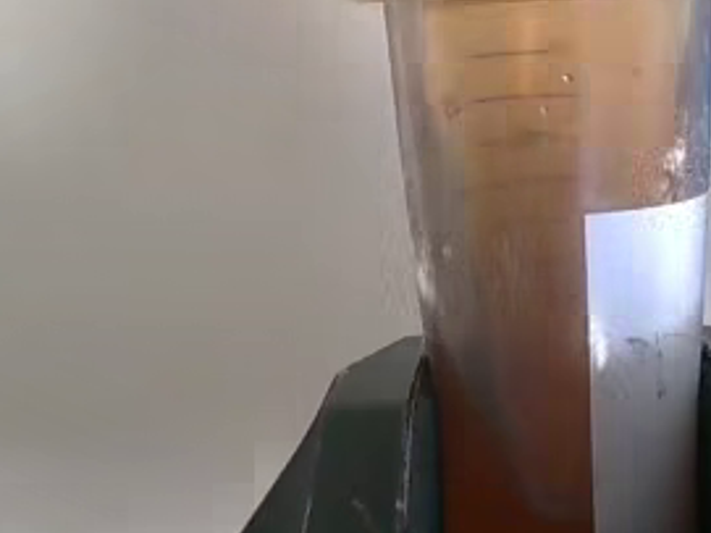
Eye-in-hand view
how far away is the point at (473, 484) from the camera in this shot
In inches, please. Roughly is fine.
Estimated at 3 inches.
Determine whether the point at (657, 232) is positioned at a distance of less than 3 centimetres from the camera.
no
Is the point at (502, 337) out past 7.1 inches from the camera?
no
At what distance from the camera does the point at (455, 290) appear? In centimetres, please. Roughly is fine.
Roughly 8 centimetres.
